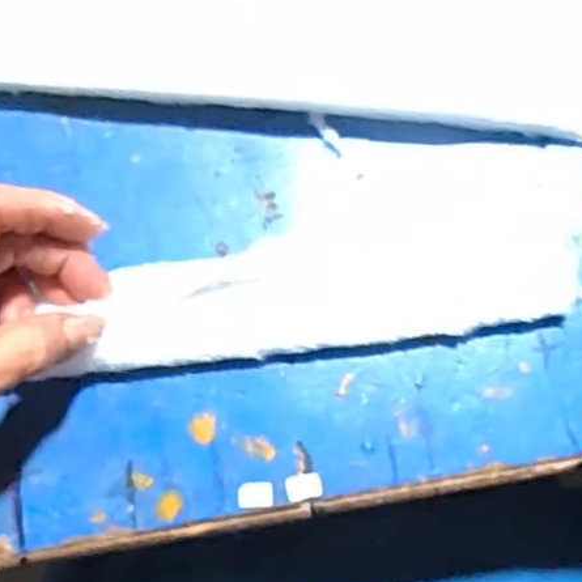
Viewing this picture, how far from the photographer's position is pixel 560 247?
0.323 metres

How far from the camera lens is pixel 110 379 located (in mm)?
317

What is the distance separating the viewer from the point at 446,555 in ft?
1.574

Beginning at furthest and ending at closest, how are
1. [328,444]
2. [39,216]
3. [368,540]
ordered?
1. [368,540]
2. [328,444]
3. [39,216]

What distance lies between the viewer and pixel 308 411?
0.313 metres

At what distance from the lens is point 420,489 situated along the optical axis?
0.304 metres

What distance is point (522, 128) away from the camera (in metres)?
0.330

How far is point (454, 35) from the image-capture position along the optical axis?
1.120 feet

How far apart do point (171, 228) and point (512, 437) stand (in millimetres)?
156

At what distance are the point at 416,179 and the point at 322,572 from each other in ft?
0.823

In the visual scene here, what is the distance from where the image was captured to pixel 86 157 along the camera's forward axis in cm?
34.0

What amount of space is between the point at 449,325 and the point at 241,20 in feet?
0.490

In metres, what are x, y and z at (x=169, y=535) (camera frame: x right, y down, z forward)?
(-0.047, 0.095, 0.306)

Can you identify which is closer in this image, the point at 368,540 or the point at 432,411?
the point at 432,411

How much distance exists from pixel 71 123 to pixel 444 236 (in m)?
0.158

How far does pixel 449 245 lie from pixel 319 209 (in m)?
0.052

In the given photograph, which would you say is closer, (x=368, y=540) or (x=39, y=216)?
(x=39, y=216)

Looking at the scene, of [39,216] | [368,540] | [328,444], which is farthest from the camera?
[368,540]

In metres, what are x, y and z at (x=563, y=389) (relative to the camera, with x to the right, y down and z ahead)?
(0.102, 0.038, 0.310)

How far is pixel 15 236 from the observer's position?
28.5 centimetres

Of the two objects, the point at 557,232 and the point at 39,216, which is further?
the point at 557,232

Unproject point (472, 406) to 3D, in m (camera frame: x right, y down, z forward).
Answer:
(0.069, 0.044, 0.310)

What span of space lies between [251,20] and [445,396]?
170 mm
